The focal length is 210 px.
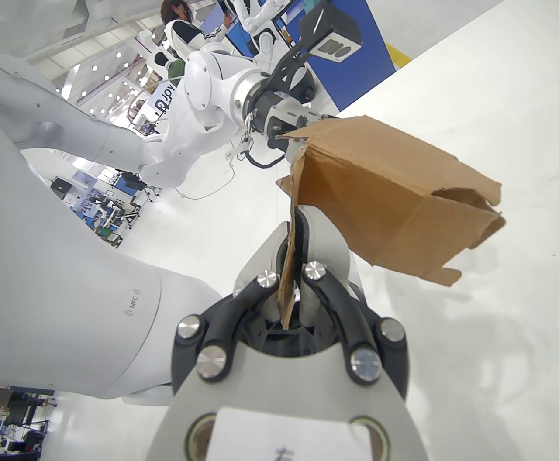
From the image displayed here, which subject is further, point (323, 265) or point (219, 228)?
point (219, 228)

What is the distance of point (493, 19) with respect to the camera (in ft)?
1.40

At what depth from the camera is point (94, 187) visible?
12.759 ft

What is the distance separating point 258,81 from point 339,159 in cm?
19.8

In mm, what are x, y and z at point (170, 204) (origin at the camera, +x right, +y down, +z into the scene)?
(-2027, -310, 3465)

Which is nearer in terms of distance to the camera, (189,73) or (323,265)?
(323,265)

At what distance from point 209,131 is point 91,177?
5478 mm

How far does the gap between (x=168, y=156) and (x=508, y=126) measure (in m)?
0.60

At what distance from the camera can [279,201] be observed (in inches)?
68.44

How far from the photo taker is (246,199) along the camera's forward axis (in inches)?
81.28

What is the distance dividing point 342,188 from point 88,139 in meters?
0.47

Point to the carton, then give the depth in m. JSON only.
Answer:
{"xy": [393, 184], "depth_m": 0.113}

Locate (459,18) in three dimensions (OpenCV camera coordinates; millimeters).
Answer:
(1363, -1651, 1539)

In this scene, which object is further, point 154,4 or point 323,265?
point 154,4

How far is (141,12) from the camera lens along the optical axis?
4285 mm

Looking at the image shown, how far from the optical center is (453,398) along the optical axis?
8.64 inches

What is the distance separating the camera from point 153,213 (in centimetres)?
374.5

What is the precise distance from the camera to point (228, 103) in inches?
10.55
